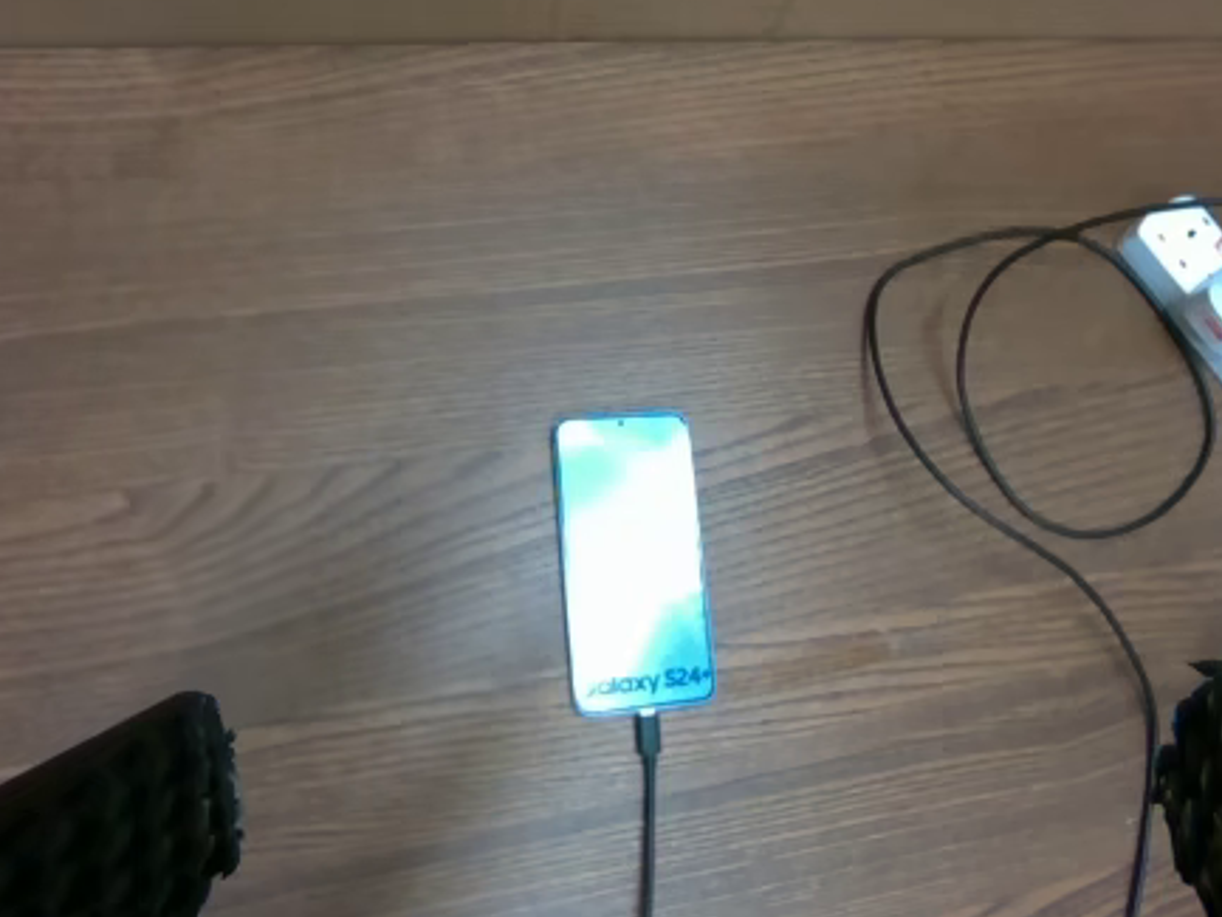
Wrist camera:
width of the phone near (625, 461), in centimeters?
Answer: roughly 7.7 cm
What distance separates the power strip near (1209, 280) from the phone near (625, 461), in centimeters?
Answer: Estimated: 39.6 cm.
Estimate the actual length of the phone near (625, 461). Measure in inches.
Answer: Roughly 6.1 in.
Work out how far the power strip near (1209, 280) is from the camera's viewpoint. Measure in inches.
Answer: About 23.1 in from the camera.
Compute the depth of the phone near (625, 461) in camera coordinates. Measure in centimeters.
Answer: It's 50.8 cm away.
